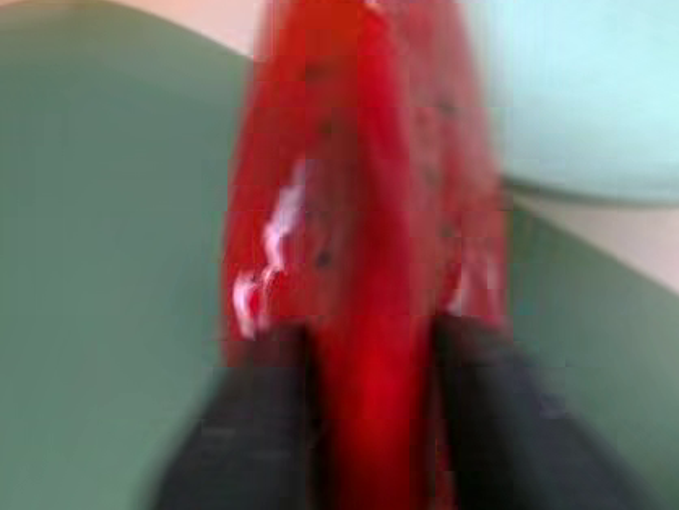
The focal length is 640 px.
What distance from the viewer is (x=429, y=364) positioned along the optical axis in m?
0.084

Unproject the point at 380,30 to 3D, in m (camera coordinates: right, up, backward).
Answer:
(0.005, 0.028, -0.083)

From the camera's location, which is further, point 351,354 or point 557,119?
point 557,119

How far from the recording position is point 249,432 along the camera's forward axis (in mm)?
66

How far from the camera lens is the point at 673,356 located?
15.9 cm

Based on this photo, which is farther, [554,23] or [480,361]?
[554,23]

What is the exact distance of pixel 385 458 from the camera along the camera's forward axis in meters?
0.077

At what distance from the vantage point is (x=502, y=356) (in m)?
0.077

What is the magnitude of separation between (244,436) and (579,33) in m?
0.184

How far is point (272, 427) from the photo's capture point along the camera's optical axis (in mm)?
67

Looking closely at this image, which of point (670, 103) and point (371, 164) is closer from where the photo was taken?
point (371, 164)

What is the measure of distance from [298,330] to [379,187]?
2.3 cm

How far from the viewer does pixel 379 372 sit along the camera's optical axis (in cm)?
7.7

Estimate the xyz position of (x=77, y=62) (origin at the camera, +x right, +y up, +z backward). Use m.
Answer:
(-0.083, 0.061, -0.199)

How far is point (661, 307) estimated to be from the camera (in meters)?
0.165

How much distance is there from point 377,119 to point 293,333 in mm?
30

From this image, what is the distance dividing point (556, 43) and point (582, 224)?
0.205 ft

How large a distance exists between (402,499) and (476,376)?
1.8 cm

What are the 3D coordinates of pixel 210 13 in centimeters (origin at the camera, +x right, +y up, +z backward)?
(-4.2, 7.8, -20.9)

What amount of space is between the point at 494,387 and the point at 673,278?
0.121 m

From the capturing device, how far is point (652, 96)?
0.192m
